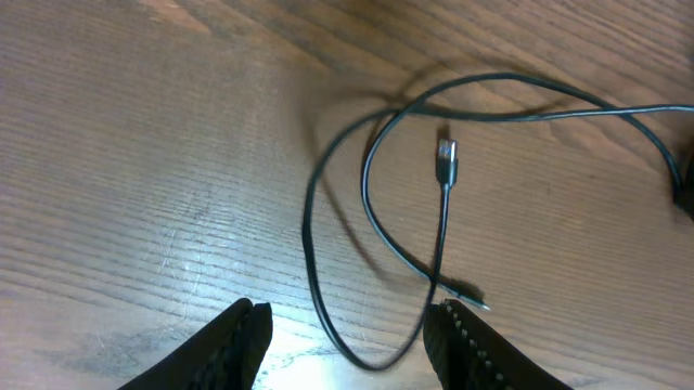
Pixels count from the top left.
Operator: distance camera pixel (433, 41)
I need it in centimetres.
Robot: around 23.3 centimetres
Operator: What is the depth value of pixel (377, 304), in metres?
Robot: around 0.255 metres
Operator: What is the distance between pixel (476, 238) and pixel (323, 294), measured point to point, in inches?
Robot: around 4.7 inches
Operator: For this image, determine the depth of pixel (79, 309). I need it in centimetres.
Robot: around 21.9 centimetres
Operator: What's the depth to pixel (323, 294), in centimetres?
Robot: around 24.7 centimetres
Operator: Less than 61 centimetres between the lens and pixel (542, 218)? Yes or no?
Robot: yes
